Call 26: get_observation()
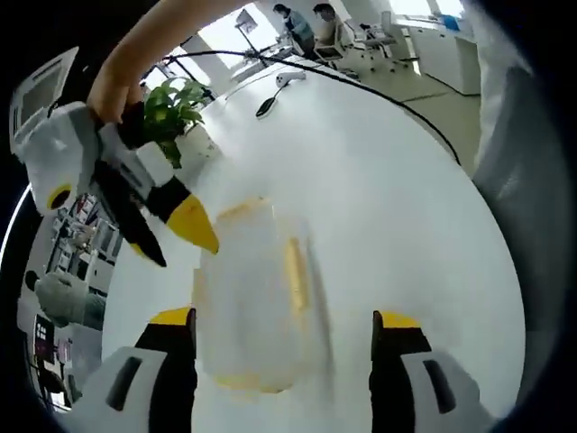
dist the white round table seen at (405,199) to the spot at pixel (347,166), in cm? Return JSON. {"answer_cm": 10.3}
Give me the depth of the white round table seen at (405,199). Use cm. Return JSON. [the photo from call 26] {"answer_cm": 19.5}
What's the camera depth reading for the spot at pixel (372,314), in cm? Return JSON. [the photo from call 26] {"answer_cm": 15.4}
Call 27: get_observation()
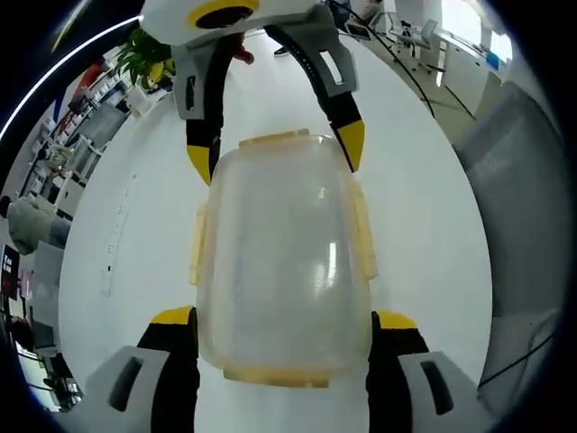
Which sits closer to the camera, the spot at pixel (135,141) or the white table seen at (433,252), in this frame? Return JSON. {"answer": "white table seen at (433,252)"}
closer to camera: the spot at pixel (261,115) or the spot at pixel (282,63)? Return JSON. {"answer": "spot at pixel (261,115)"}
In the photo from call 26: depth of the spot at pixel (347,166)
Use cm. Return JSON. {"answer_cm": 26.4}
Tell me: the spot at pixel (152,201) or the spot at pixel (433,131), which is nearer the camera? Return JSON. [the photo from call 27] {"answer": "spot at pixel (433,131)"}
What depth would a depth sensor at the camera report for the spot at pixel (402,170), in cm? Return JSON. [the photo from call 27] {"answer_cm": 19.0}
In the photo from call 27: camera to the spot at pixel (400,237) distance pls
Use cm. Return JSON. {"answer_cm": 16.3}
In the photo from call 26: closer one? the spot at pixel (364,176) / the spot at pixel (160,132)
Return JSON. {"answer": "spot at pixel (364,176)"}
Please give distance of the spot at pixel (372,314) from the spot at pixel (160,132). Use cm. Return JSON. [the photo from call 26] {"answer_cm": 57.9}
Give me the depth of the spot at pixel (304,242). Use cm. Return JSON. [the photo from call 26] {"answer_cm": 23.3}
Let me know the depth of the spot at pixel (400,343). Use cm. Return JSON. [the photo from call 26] {"answer_cm": 6.5}
